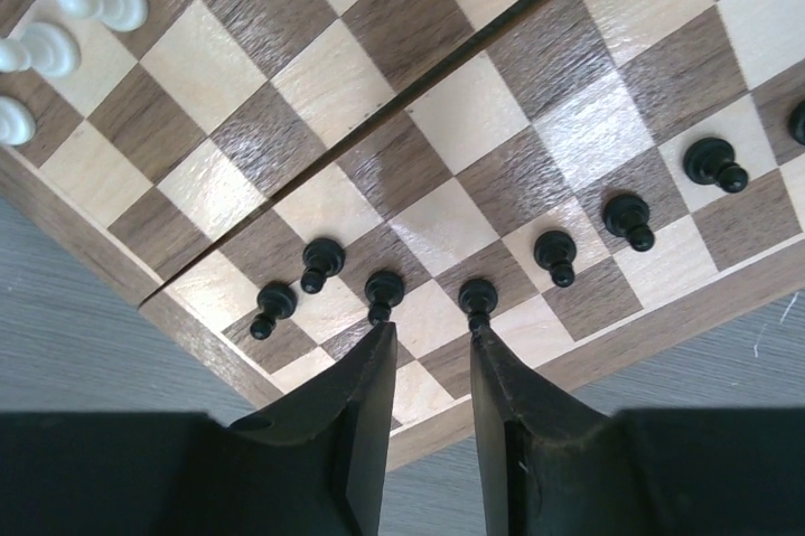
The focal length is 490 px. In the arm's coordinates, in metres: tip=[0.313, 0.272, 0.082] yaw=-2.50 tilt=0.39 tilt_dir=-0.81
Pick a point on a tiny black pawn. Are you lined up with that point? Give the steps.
Tiny black pawn: at (325, 256)
Going straight down, the gripper lands at: (436, 268)
Offset right in the image ≈ -0.040 m
Offset up in the image ≈ 0.008 m
Image right, in the arm's axes = (cos(yaw), sin(yaw)) = (cos(-2.50), sin(-2.50)) = (-0.801, -0.598)
Image up, in the arm's axes = (-sin(yaw), cos(yaw)) = (0.598, -0.801)
Move = offset right × image right + offset up × image up = -0.040 × (-0.801, -0.598) + 0.008 × (0.598, -0.801) = (0.037, 0.018) m
Target = tip + move = (0.313, 0.272) + (0.037, 0.018) = (0.350, 0.290) m
Length of the move = √(0.037² + 0.018²) = 0.041 m
Lined up (within 0.02 m)? 0.041 ≥ 0.02, so no
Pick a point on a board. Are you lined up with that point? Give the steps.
Board: at (562, 121)
Going straight down, the gripper lands at: (436, 268)
Offset right in the image ≈ 0.041 m
Offset up in the image ≈ 0.057 m
Image right, in the arm's axes = (cos(yaw), sin(yaw)) = (cos(-2.50), sin(-2.50)) = (-0.801, -0.598)
Image up, in the arm's axes = (-sin(yaw), cos(yaw)) = (0.598, -0.801)
Move = offset right × image right + offset up × image up = 0.041 × (-0.801, -0.598) + 0.057 × (0.598, -0.801) = (0.001, -0.070) m
Target = tip + move = (0.313, 0.272) + (0.001, -0.070) = (0.314, 0.202) m
Length of the move = √(0.001² + (-0.070)²) = 0.070 m
Lined up (within 0.02 m)? 0.070 ≥ 0.02, so no
